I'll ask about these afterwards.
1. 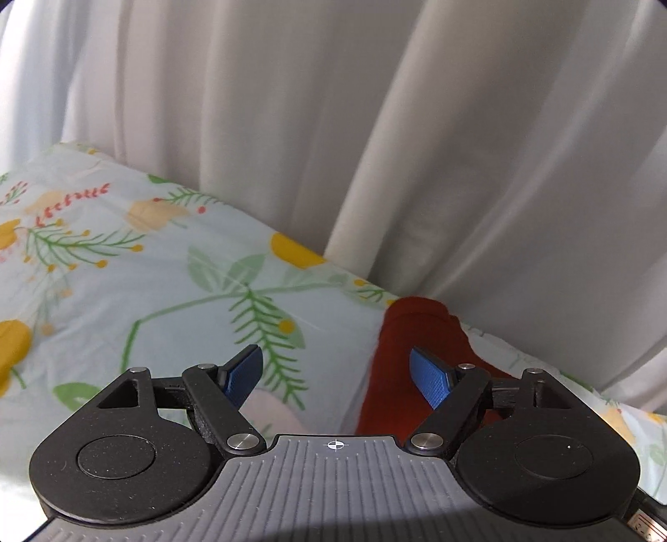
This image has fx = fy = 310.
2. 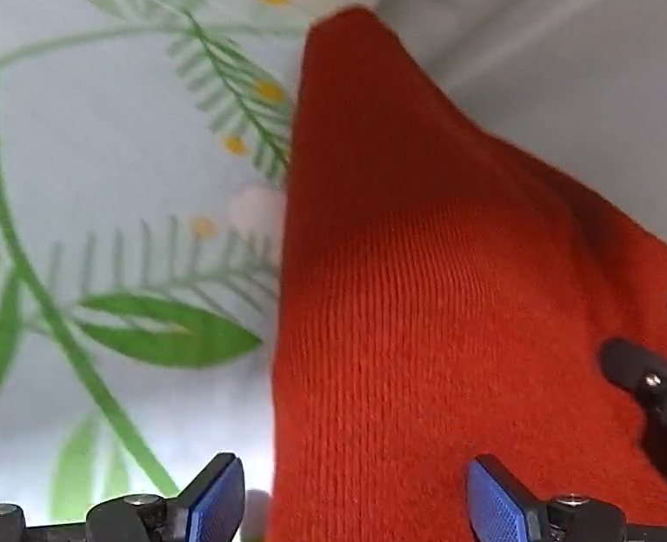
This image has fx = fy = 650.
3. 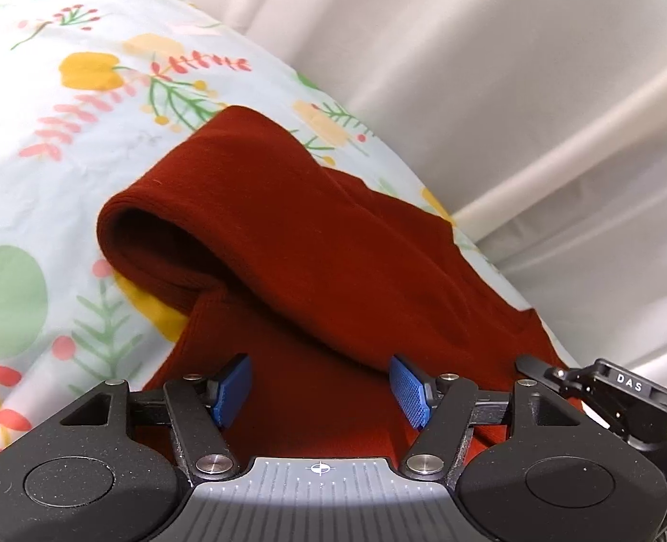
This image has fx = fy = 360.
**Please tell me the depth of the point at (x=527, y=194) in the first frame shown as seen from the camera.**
Roughly 248 mm

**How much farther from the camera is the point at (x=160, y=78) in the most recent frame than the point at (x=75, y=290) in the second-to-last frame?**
54 mm

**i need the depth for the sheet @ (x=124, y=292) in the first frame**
Roughly 228 mm

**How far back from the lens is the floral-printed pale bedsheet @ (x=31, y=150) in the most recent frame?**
Roughly 144 mm

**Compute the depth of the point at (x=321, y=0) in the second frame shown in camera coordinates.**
Roughly 363 mm

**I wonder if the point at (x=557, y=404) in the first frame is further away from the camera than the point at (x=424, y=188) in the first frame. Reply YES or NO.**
NO

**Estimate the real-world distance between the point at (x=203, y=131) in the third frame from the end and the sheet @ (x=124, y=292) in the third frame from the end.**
Roughly 196 mm

